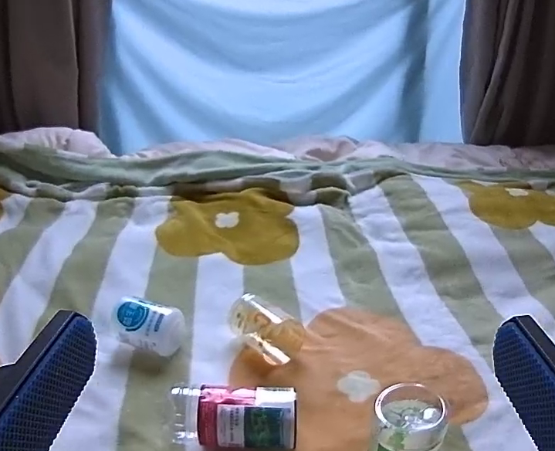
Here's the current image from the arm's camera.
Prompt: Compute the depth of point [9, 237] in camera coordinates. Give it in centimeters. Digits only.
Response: 70.4

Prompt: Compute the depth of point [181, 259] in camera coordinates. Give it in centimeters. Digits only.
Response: 72.6

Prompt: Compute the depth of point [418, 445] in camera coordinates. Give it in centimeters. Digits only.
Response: 32.8

